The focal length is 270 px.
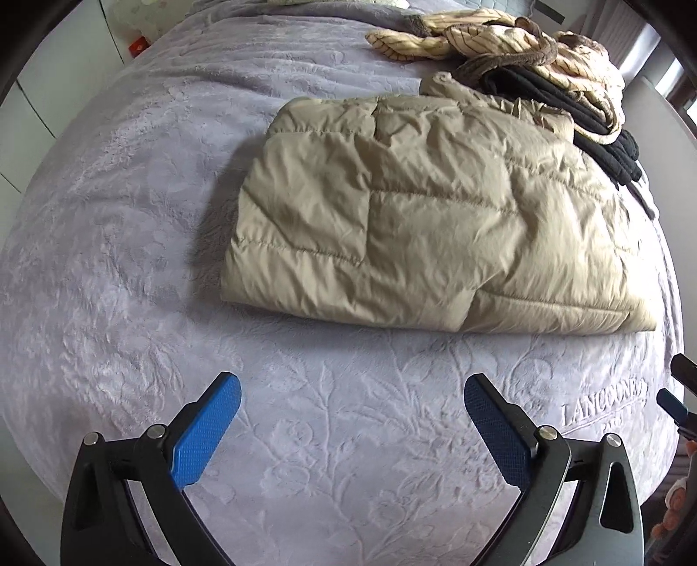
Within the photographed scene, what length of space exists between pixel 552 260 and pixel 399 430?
19.6cm

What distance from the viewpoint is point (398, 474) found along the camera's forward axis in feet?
0.644

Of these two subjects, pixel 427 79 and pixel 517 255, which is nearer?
pixel 517 255

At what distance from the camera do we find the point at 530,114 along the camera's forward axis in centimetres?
25.0

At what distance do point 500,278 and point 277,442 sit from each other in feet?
0.750

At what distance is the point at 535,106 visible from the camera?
0.272 metres

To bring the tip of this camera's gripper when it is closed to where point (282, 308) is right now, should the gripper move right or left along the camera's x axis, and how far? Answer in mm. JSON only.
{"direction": "left", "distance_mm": 50}

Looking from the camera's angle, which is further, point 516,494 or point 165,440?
point 516,494

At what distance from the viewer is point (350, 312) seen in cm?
19.9

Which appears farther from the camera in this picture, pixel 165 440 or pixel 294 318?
pixel 294 318

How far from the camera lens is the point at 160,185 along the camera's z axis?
0.277 m

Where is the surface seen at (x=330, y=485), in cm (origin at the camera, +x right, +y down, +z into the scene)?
(-1.5, 16.5, 19.6)

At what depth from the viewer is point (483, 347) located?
0.230 metres

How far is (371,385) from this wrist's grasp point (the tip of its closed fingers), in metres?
0.097

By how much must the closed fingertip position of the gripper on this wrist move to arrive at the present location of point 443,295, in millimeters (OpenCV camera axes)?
(70, -37, 57)

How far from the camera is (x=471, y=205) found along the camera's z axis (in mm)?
182

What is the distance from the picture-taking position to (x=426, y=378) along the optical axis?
0.717ft

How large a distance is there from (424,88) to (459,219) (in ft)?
0.859

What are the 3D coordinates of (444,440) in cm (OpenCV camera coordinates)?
(8.6, 12.6, 20.4)

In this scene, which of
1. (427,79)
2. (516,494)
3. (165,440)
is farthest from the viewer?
(427,79)

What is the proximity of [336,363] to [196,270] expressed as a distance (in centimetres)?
17.5

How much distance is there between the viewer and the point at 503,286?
18.5 cm

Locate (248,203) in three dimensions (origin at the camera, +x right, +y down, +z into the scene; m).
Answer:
(-0.085, -0.081, 0.210)

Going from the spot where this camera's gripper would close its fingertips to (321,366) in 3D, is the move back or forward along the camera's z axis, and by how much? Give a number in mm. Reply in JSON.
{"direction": "forward", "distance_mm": 96}

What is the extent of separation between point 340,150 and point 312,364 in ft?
0.612

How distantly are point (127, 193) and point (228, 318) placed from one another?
27.2 centimetres

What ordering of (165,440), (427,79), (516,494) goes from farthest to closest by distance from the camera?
1. (427,79)
2. (516,494)
3. (165,440)
